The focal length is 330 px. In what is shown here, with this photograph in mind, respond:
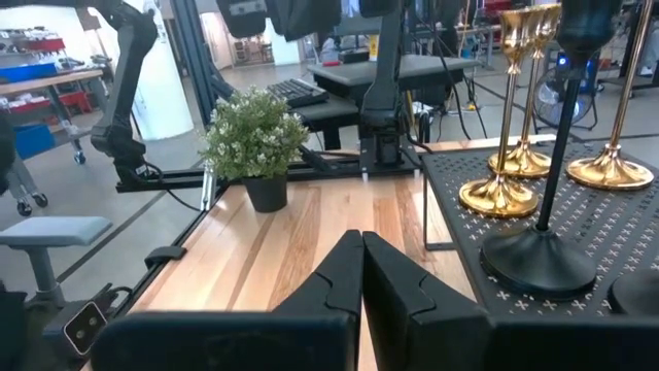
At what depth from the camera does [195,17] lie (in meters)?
0.650

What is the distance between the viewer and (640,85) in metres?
3.517

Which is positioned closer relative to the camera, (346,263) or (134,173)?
(346,263)

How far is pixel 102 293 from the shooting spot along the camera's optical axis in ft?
1.340

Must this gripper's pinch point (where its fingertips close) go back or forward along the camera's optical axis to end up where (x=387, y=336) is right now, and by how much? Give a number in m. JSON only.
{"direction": "back", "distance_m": 0.037}

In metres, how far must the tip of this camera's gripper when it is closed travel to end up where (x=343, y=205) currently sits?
0.518

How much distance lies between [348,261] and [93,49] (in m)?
4.715

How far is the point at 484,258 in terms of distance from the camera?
0.237 meters

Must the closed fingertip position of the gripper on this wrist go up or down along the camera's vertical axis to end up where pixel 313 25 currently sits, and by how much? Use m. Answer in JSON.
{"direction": "up", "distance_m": 0.177}

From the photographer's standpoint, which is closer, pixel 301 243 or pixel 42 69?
pixel 301 243

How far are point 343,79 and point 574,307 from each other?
965 mm

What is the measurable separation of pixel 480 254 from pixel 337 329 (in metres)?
0.246

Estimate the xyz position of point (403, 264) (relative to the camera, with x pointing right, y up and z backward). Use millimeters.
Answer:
(17, -18, -77)

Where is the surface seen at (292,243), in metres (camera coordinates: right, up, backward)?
(-0.059, -0.090, -0.534)

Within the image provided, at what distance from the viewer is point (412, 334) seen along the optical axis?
2.21 inches

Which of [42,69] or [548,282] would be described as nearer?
[548,282]

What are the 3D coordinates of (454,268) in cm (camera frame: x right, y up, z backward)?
(16.5, -10.7, -44.2)

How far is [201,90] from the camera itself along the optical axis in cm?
67.9

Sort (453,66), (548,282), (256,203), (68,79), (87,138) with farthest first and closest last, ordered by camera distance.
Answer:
(87,138) > (68,79) > (453,66) > (256,203) > (548,282)

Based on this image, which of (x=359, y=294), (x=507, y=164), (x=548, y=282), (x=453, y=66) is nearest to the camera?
(x=359, y=294)

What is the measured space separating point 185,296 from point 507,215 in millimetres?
404

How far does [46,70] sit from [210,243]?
397.0 cm

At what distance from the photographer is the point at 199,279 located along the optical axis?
0.480 meters

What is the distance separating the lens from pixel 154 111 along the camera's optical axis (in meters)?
3.632

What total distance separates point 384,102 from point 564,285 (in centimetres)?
51.6

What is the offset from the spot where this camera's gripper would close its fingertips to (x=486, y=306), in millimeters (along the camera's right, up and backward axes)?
(88, -56, -100)

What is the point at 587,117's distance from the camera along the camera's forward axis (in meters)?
3.111
